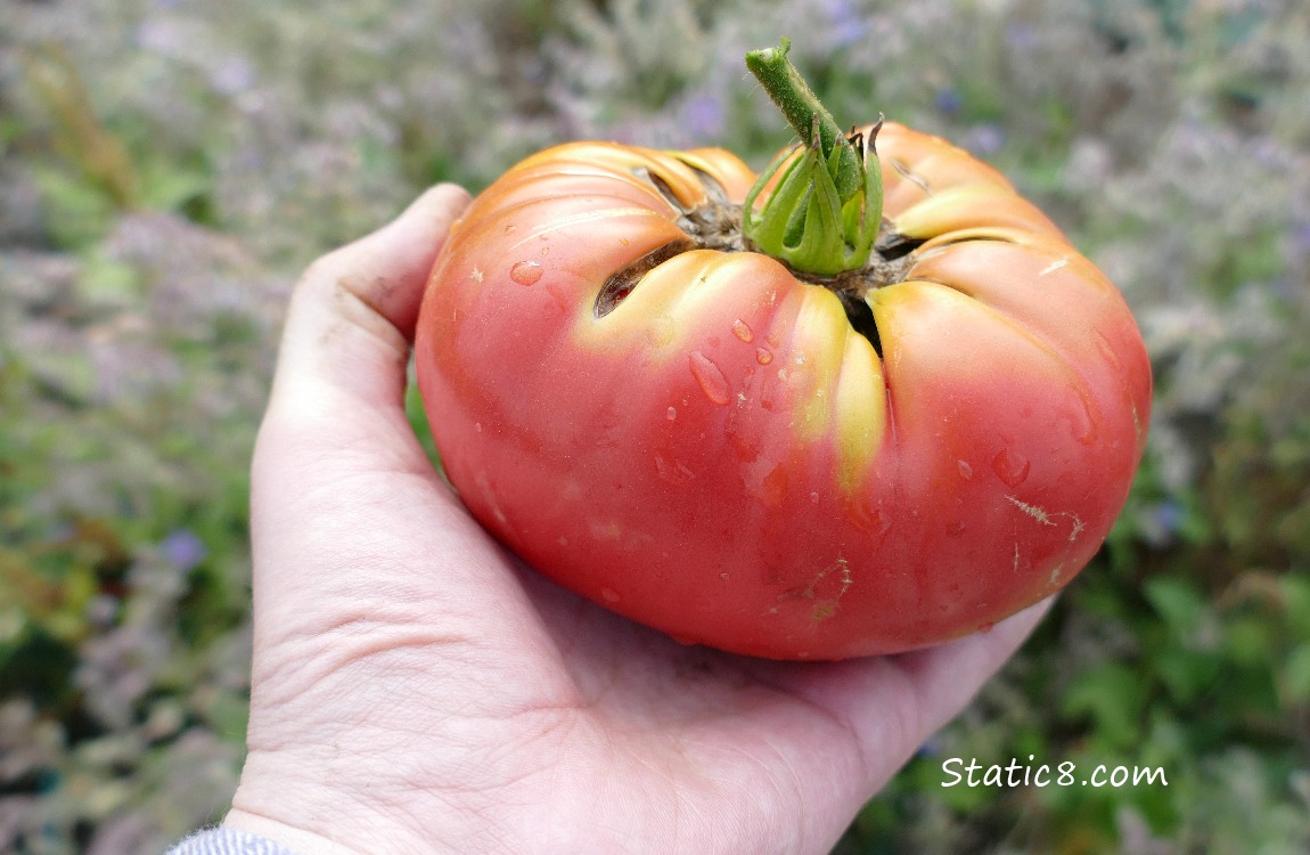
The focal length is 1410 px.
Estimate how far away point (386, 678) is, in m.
0.237
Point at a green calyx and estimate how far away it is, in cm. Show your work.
Position in the image: (812, 181)
Edges: (784, 40), (833, 276)
Apparent size = sqrt((833 - 784)**2 + (276 - 40)**2) = 241 px
True size ~ 4.0 cm
Distance from the camera = focal length * true size / apparent size = 1410 * 4.0 / 241 = 23.4 cm
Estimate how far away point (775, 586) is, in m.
0.225
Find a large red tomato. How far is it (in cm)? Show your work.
Position in the image: (784, 396)
Edges: (417, 343), (1140, 444)
Apparent size = sqrt((1140 - 417)**2 + (444 - 343)**2) = 730 px
True size ~ 11.7 cm
Distance from the camera = focal length * true size / apparent size = 1410 * 11.7 / 730 = 22.6 cm
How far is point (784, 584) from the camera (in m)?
0.225
